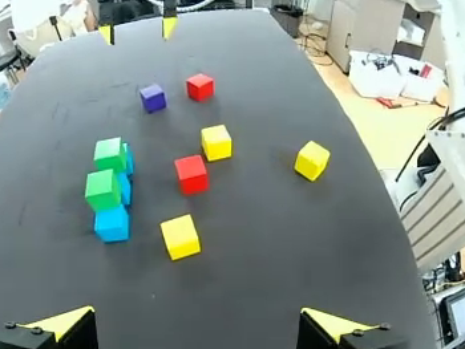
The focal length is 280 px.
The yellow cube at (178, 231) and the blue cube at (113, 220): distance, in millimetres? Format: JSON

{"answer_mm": 71}

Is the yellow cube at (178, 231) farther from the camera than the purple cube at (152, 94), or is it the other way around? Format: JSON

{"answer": "purple cube"}

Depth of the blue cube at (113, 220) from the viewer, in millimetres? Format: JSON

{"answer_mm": 287}

